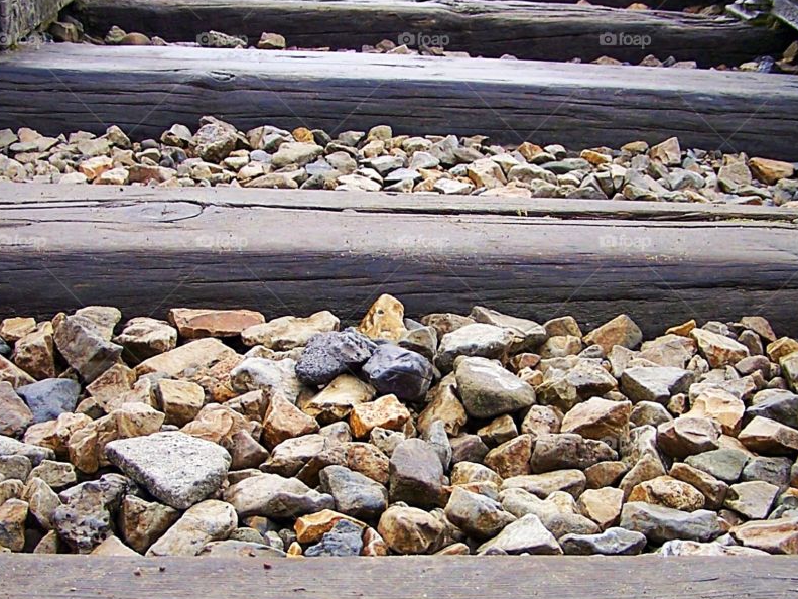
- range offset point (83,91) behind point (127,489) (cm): 40.4
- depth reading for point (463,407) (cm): 100.2
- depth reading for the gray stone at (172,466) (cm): 92.0
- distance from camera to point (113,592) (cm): 80.3
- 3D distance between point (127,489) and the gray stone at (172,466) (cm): 2.7
